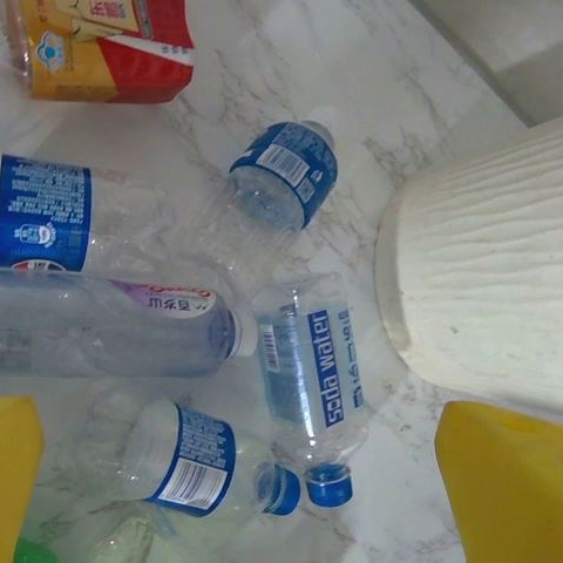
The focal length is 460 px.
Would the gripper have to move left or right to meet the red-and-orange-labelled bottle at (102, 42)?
left
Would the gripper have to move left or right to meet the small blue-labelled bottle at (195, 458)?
left
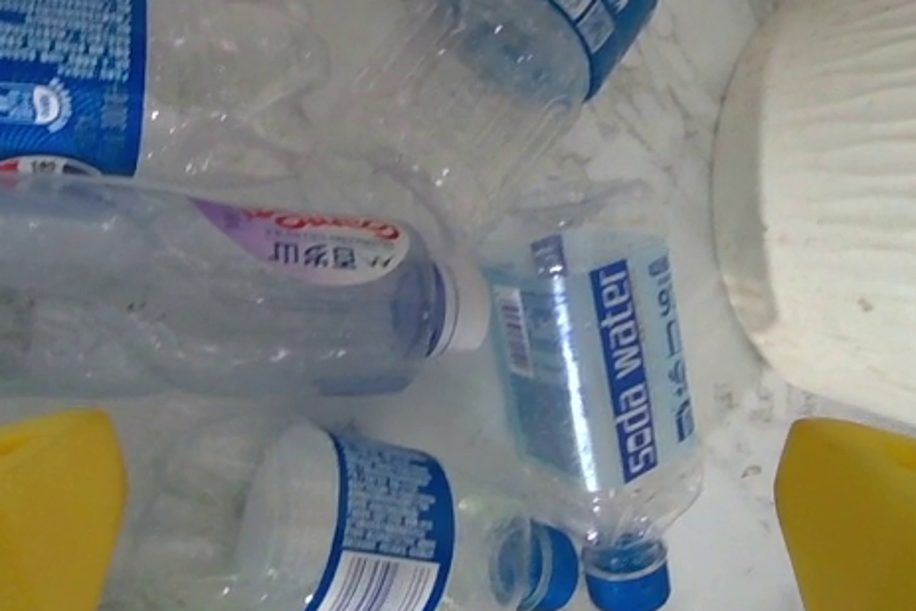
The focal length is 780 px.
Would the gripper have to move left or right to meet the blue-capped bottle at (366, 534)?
left
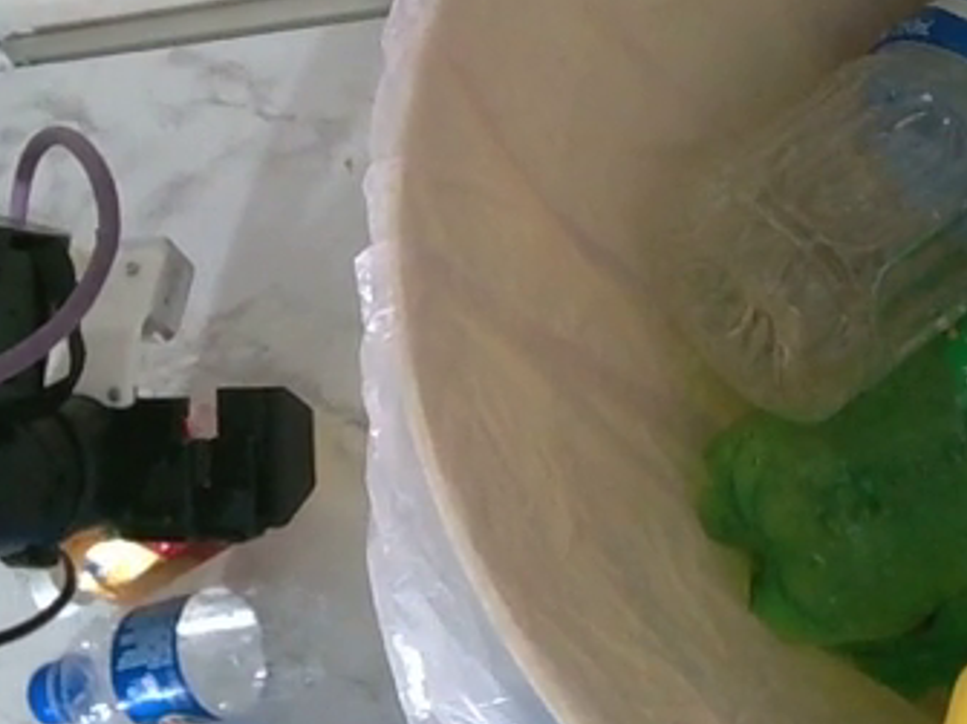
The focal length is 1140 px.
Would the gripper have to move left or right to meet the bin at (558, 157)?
right
